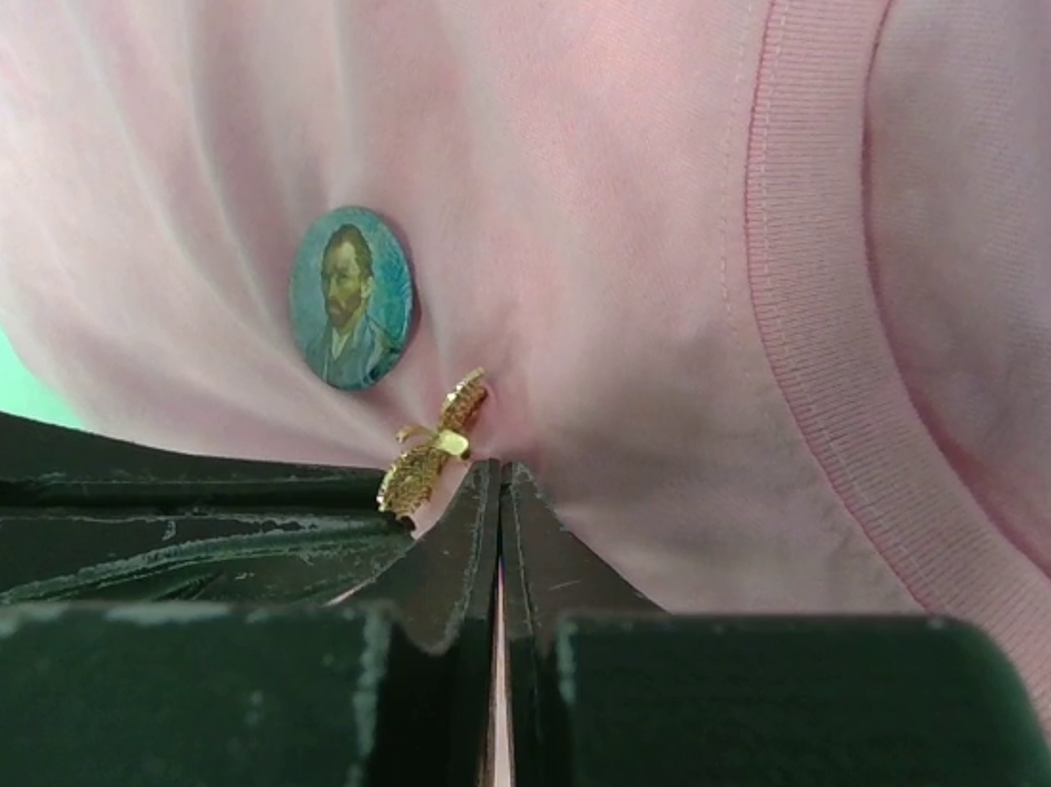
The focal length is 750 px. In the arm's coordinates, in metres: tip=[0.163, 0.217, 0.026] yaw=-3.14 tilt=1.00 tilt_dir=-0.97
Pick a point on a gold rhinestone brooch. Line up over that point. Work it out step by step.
Gold rhinestone brooch: at (436, 444)
Spot straight below the gripper: (527, 475)
Error right in the image ≈ -0.010 m
Error up in the image ≈ 0.008 m
Image right, in the arm's axes = (cos(yaw), sin(yaw)) = (cos(-3.14), sin(-3.14)) = (-1.000, -0.002)
Image up, in the arm's axes = (-sin(yaw), cos(yaw)) = (0.002, -1.000)
Move = error right × image right + error up × image up = -0.010 × (-1.000, -0.002) + 0.008 × (0.002, -1.000) = (0.010, -0.008) m
Target = tip + move = (0.163, 0.217) + (0.010, -0.008) = (0.173, 0.209) m
Distance to move = √(0.010² + (-0.008)²) = 0.013 m
Lined up before moving (within 0.02 m)? 0.013 < 0.02, so yes
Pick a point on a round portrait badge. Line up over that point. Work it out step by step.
Round portrait badge: at (352, 297)
Spot straight below the gripper: (527, 475)
Error right in the image ≈ -0.050 m
Error up in the image ≈ 0.038 m
Image right, in the arm's axes = (cos(yaw), sin(yaw)) = (cos(-3.14), sin(-3.14)) = (-1.000, -0.002)
Image up, in the arm's axes = (-sin(yaw), cos(yaw)) = (0.002, -1.000)
Move = error right × image right + error up × image up = -0.050 × (-1.000, -0.002) + 0.038 × (0.002, -1.000) = (0.050, -0.038) m
Target = tip + move = (0.163, 0.217) + (0.050, -0.038) = (0.213, 0.179) m
Distance to move = √(0.050² + (-0.038)²) = 0.063 m
Lined up before moving (within 0.02 m)? 0.063 ≥ 0.02, so no
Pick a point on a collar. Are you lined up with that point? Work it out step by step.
Collar: at (805, 318)
Spot straight below the gripper: (527, 475)
Error right in the image ≈ 0.056 m
Error up in the image ≈ 0.033 m
Image right, in the arm's axes = (cos(yaw), sin(yaw)) = (cos(-3.14), sin(-3.14)) = (-1.000, -0.002)
Image up, in the arm's axes = (-sin(yaw), cos(yaw)) = (0.002, -1.000)
Move = error right × image right + error up × image up = 0.056 × (-1.000, -0.002) + 0.033 × (0.002, -1.000) = (-0.056, -0.033) m
Target = tip + move = (0.163, 0.217) + (-0.056, -0.033) = (0.107, 0.184) m
Distance to move = √((-0.056)² + (-0.033)²) = 0.065 m
Lined up (within 0.02 m)? 0.065 ≥ 0.02, so no
